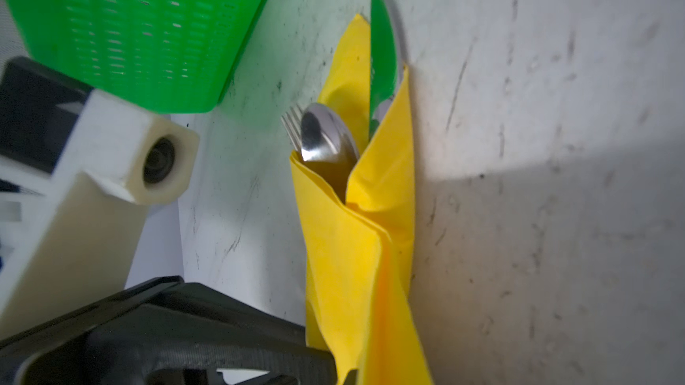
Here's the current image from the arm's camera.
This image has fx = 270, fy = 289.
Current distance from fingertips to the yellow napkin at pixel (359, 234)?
0.052 meters from the fingertips.
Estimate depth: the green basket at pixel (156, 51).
It's about 0.163 meters away.
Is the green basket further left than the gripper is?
Yes.
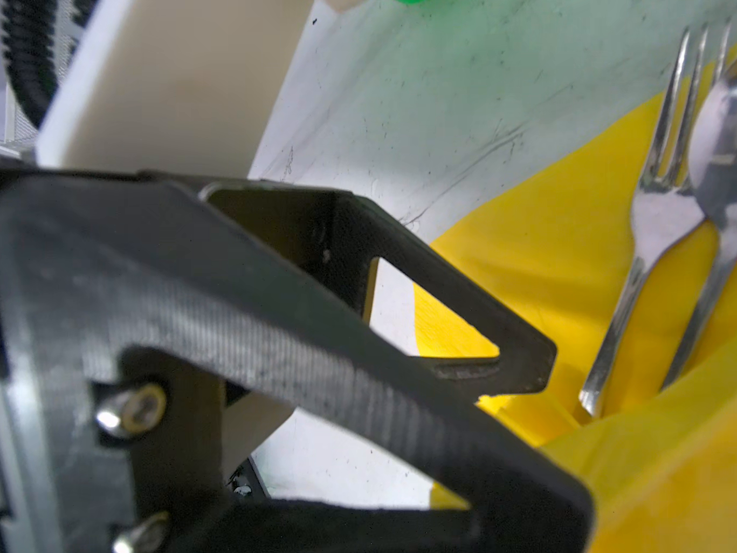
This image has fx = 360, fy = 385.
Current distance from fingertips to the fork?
0.124 meters from the fingertips.
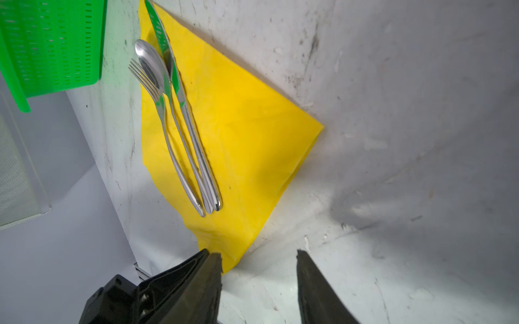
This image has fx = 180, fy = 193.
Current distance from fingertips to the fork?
0.234 meters from the fingertips.
